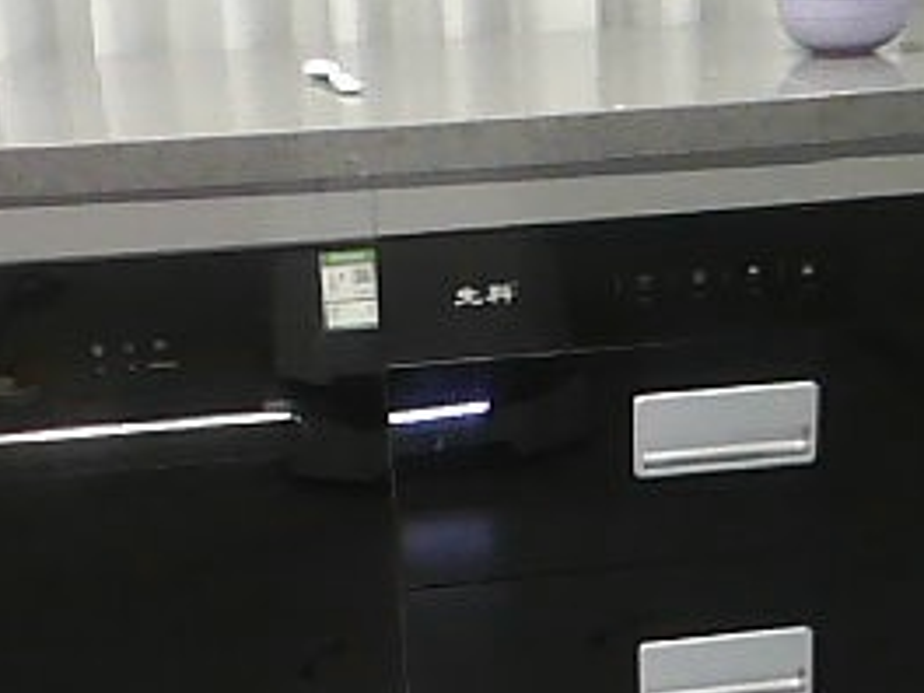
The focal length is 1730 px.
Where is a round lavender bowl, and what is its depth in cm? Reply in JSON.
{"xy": [852, 12], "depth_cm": 155.9}
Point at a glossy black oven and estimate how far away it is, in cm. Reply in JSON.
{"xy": [29, 610], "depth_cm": 145.3}
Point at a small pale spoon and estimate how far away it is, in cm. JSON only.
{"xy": [334, 78], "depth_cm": 158.0}
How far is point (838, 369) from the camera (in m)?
1.490
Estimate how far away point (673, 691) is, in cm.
158.4
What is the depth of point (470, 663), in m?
1.540
